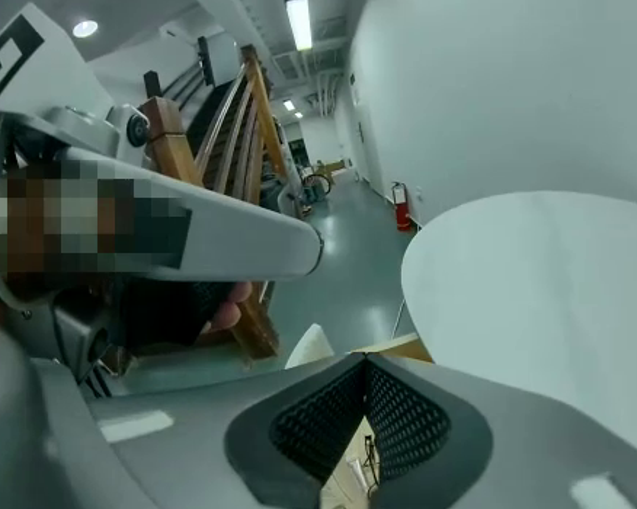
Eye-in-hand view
Question: what is distance of the surface at (329,154) to the camera
Answer in a sentence.
Answer: Relative to the camera, the surface at (329,154) sits at a depth of 4.27 metres.

Question: Along the viewing direction, how far away is the surface at (450,138)? Answer in a sentence.
Answer: The image puts the surface at (450,138) at a depth of 0.90 metres.

Question: Camera distance of the surface at (447,96)? Answer in a sentence.
Answer: Relative to the camera, the surface at (447,96) sits at a depth of 0.79 metres.

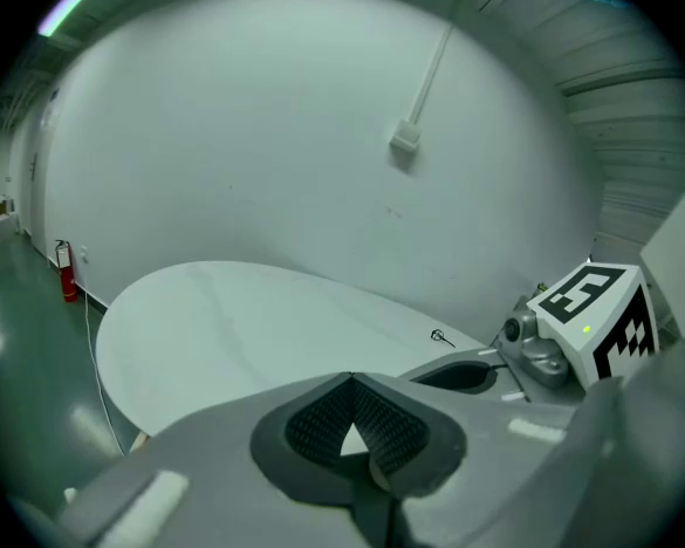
Question: what is distance of the surface at (371,197) to the camera
Answer in a sentence.
Answer: Relative to the camera, the surface at (371,197) sits at a depth of 0.58 metres.

Question: Along the viewing direction, how far away is the surface at (337,271)? Answer in a sentence.
Answer: The image puts the surface at (337,271) at a depth of 0.66 metres.

Question: Camera distance of the surface at (456,178)? Answer in a sentence.
Answer: Relative to the camera, the surface at (456,178) sits at a depth of 0.57 metres.

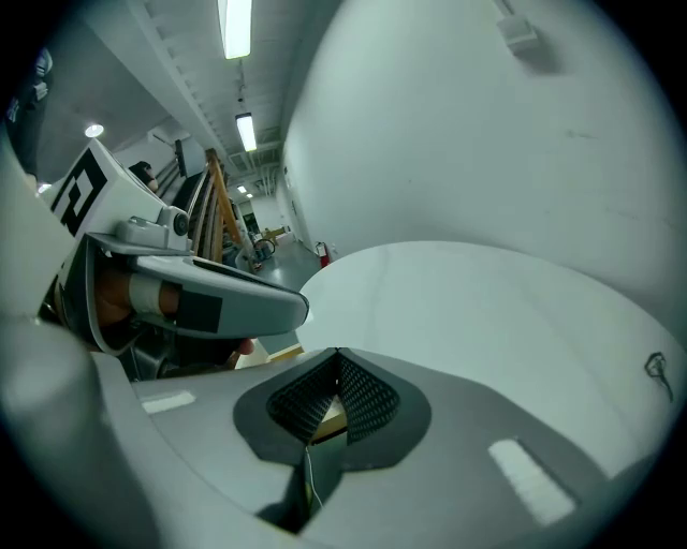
Question: what is distance of the surface at (407,214) to the camera
Answer in a sentence.
Answer: Relative to the camera, the surface at (407,214) sits at a depth of 0.70 metres.

Question: Along the viewing direction, how far away is the surface at (424,272)? Answer in a sentence.
Answer: The image puts the surface at (424,272) at a depth of 0.36 metres.

Question: Camera distance of the surface at (468,295)? Answer in a sentence.
Answer: Relative to the camera, the surface at (468,295) sits at a depth of 0.26 metres.

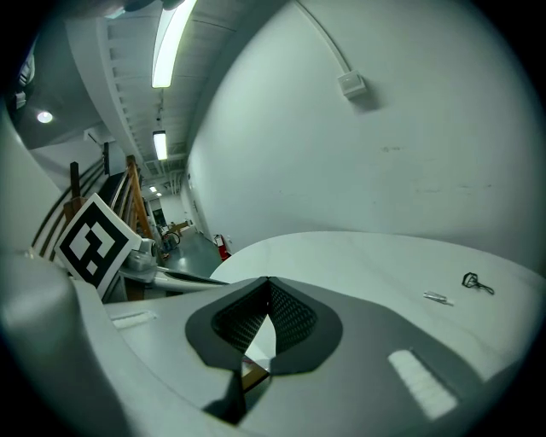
Question: what is distance of the surface at (171,128) to the camera
Answer in a sentence.
Answer: Relative to the camera, the surface at (171,128) sits at a depth of 1.77 metres.

Question: Along the viewing direction, how far away is the surface at (197,147)? Answer in a sentence.
Answer: The image puts the surface at (197,147) at a depth of 1.83 metres.

Question: Camera distance of the surface at (276,247)? Answer in a sentence.
Answer: Relative to the camera, the surface at (276,247) sits at a depth of 0.54 metres.

